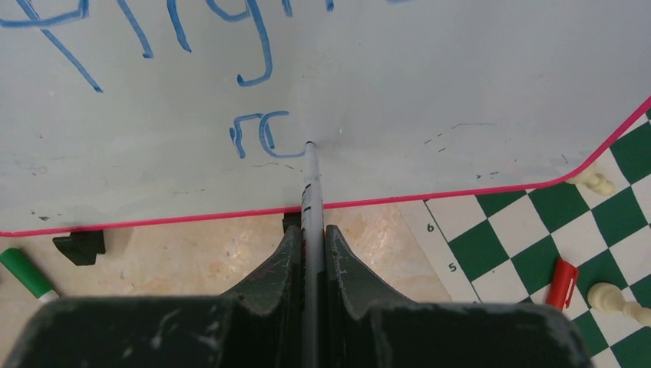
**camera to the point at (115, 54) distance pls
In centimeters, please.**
About 13.3 centimeters.

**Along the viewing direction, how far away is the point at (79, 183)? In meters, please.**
That's 0.185 meters.

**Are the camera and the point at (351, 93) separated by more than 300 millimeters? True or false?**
false

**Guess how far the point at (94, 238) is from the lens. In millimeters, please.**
237 millimeters.

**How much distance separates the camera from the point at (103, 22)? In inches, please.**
It's about 4.8 inches away.

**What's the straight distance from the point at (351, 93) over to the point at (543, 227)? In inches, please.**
It's about 8.0 inches.

